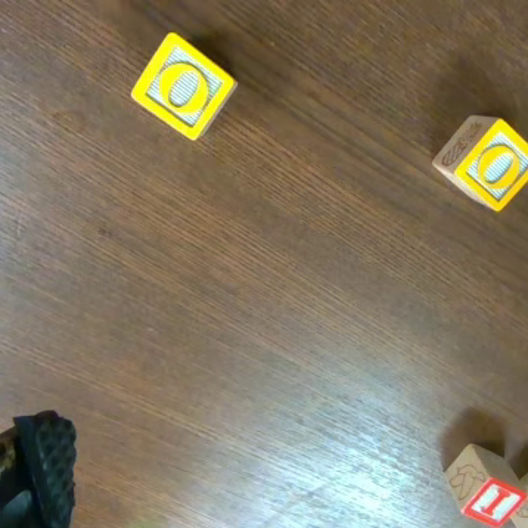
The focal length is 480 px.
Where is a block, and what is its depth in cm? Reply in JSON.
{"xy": [183, 89], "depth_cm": 19.1}
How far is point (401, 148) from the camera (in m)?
0.237
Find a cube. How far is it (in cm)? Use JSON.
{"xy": [488, 161], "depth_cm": 21.2}
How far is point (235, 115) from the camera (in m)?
0.225
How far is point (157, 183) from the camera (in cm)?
23.2
